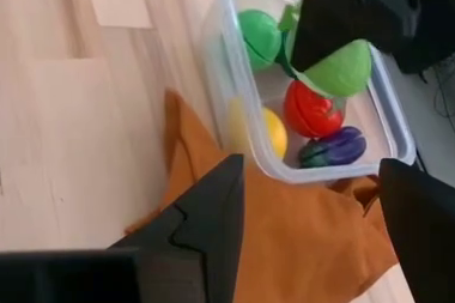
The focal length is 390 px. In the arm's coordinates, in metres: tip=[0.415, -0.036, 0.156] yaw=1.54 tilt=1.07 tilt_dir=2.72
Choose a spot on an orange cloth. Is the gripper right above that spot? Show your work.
Orange cloth: at (316, 248)
Where the gripper would land: (127, 269)
Gap right in the picture ≈ 0.095 m
Gap up in the picture ≈ 0.015 m
Picture right, in the arm's axes = (cos(yaw), sin(yaw)) = (cos(1.54), sin(1.54)) = (0.031, 1.000)
Picture up, in the arm's axes = (-sin(yaw), cos(yaw)) = (-1.000, 0.031)
Move = gap right × picture right + gap up × picture up = 0.095 × (0.031, 1.000) + 0.015 × (-1.000, 0.031) = (-0.012, 0.095) m
New position = tip + move = (0.415, -0.036) + (-0.012, 0.095) = (0.403, 0.059) m
Length of the move = √((-0.012)² + 0.095²) = 0.096 m
Lined up (within 0.02 m)? 0.096 ≥ 0.02, so no
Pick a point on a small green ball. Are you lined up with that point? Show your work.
Small green ball: at (258, 24)
Where the gripper would land: (127, 269)
Gap right in the picture ≈ 0.049 m
Gap up in the picture ≈ 0.180 m
Picture right, in the arm's axes = (cos(yaw), sin(yaw)) = (cos(1.54), sin(1.54)) = (0.031, 1.000)
Picture up, in the arm's axes = (-sin(yaw), cos(yaw)) = (-1.000, 0.031)
Move = gap right × picture right + gap up × picture up = 0.049 × (0.031, 1.000) + 0.180 × (-1.000, 0.031) = (-0.178, 0.055) m
New position = tip + move = (0.415, -0.036) + (-0.178, 0.055) = (0.237, 0.019) m
Length of the move = √((-0.178)² + 0.055²) = 0.186 m
Lined up (within 0.02 m)? 0.186 ≥ 0.02, so no
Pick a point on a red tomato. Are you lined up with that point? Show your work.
Red tomato: at (314, 116)
Where the gripper would land: (127, 269)
Gap right in the picture ≈ 0.114 m
Gap up in the picture ≈ 0.125 m
Picture right, in the arm's axes = (cos(yaw), sin(yaw)) = (cos(1.54), sin(1.54)) = (0.031, 1.000)
Picture up, in the arm's axes = (-sin(yaw), cos(yaw)) = (-1.000, 0.031)
Move = gap right × picture right + gap up × picture up = 0.114 × (0.031, 1.000) + 0.125 × (-1.000, 0.031) = (-0.121, 0.118) m
New position = tip + move = (0.415, -0.036) + (-0.121, 0.118) = (0.294, 0.082) m
Length of the move = √((-0.121)² + 0.118²) = 0.169 m
Lined up (within 0.02 m)? 0.169 ≥ 0.02, so no
